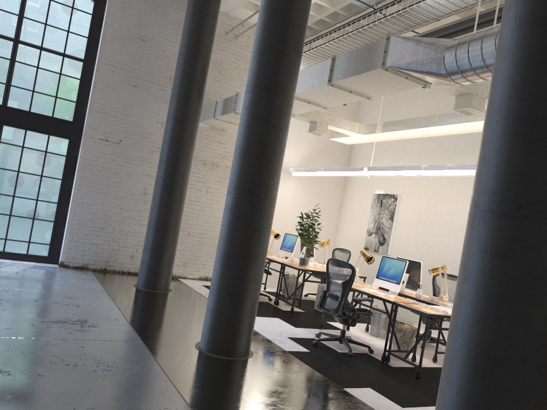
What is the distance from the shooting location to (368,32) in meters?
7.50

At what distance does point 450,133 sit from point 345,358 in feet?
11.7

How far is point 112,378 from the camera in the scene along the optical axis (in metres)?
3.68

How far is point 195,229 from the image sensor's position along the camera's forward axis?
9175mm

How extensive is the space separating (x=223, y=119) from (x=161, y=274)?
2.88 m

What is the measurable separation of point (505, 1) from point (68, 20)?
7.83 metres

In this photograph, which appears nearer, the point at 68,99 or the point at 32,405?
the point at 32,405

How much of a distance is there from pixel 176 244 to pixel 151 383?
13.3ft

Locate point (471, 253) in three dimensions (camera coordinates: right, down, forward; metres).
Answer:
(0.93, 0.19, 2.21)

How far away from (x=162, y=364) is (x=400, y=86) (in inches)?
140

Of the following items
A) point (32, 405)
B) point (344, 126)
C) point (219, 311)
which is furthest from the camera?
point (344, 126)

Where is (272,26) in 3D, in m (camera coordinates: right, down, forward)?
(-0.01, -1.87, 4.76)

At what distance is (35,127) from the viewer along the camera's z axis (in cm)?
800

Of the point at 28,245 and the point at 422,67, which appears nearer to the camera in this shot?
the point at 422,67

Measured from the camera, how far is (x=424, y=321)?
7.04m

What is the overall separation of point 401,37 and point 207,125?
541 cm

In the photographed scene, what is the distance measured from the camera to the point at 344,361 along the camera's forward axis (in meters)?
5.30

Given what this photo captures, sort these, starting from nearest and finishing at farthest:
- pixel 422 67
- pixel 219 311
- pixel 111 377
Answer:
pixel 111 377, pixel 422 67, pixel 219 311

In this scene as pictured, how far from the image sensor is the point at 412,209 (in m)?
8.82

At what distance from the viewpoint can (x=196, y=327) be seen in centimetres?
566

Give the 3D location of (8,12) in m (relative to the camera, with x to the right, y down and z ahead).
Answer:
(-4.34, -3.28, 7.74)

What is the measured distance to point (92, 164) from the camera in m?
8.22
